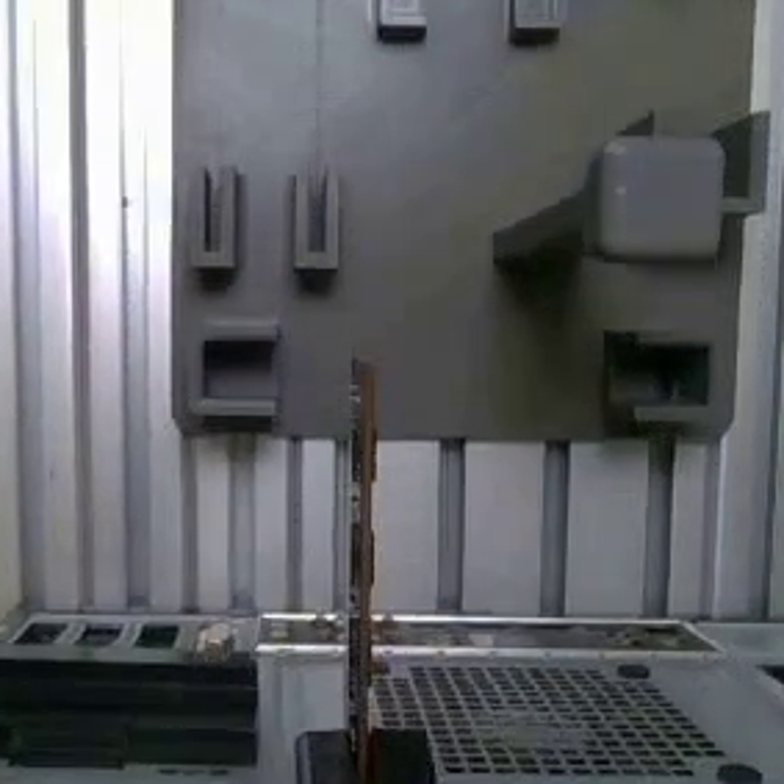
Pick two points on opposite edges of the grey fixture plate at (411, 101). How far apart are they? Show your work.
Physical span ≈ 19.7 cm
Edges: (176, 123), (758, 128)
Span in pixels = √((758 - 176)² + (128 - 123)²) = 582 px
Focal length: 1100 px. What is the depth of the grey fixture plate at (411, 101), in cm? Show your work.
Distance = focal length · physical span / span in pixels = 1100 · 19.7 / 582 = 37.2 cm
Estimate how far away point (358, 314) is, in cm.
39.8
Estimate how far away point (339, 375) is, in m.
0.401
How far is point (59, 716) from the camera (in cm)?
27.1
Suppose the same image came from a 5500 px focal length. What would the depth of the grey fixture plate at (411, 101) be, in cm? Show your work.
Distance = focal length · physical span / span in pixels = 5500 · 19.7 / 582 = 186.2 cm
